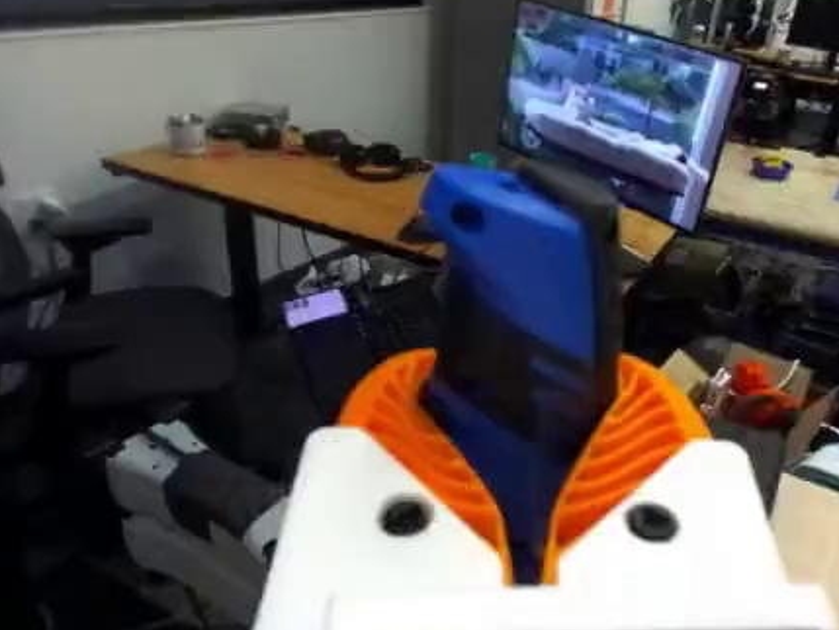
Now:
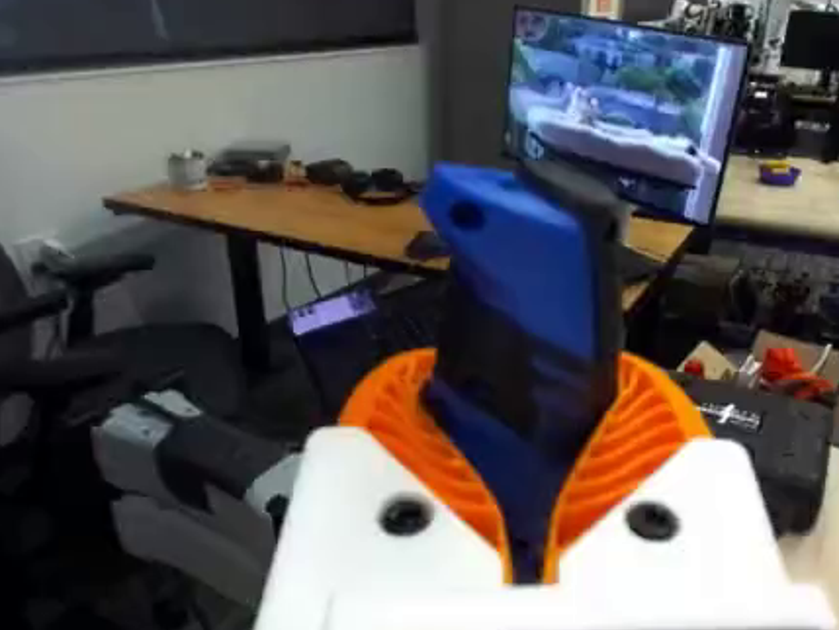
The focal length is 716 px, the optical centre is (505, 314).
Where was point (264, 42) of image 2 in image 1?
[267, 1]
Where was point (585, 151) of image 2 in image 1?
[580, 148]
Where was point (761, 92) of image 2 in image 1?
[761, 83]
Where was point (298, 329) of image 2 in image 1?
[292, 321]
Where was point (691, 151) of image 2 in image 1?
[681, 159]
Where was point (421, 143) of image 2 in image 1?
[420, 111]
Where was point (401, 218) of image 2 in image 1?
[397, 197]
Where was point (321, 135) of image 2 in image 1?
[319, 99]
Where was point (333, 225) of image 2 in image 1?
[329, 202]
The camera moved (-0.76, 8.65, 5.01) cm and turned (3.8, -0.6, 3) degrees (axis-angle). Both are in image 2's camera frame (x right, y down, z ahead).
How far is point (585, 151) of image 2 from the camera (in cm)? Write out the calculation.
Match in image 1: (580, 148)
Lens distortion: small
With the camera's turn undone = (580, 148) rotated by (-3.8, 0.6, -3) degrees = (579, 193)
Disparity in y = 193 - 151 = 42 px
Pixels from centre = 193 - 314 = -121 px
Depth = (focal length * move down - pixels from centre * move ahead) / disparity = (716 * 8.65 - (-121) * 5.01) / 42 = (6193.4 - (-606.21)) / 42 = 6799.61 / 42 = 161.9 cm
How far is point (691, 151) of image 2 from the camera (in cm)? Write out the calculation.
Match in image 1: (681, 159)
Lens distortion: small
With the camera's turn undone = (681, 159) rotated by (-3.8, 0.6, -3) degrees = (680, 199)
Disparity in y = 199 - 151 = 48 px
Pixels from centre = 199 - 314 = -115 px
Depth = (focal length * move down - pixels from centre * move ahead) / disparity = (716 * 8.65 - (-115) * 5.01) / 48 = (6193.4 - (-576.15)) / 48 = 6769.55 / 48 = 141.0 cm
